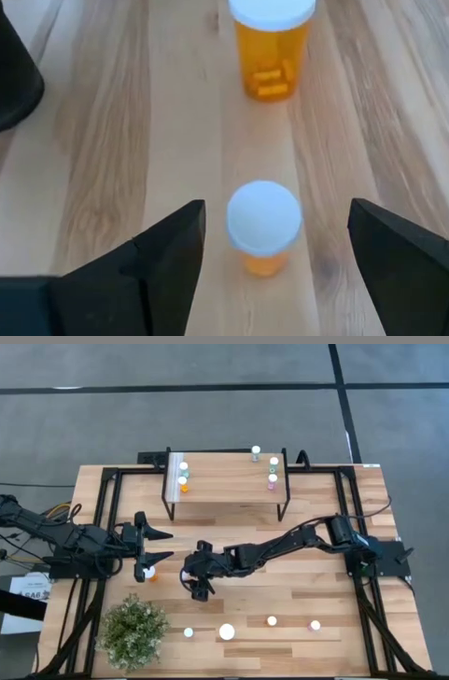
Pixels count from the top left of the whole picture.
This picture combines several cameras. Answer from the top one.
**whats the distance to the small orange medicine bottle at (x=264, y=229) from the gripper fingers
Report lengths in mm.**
Roughly 8 millimetres.

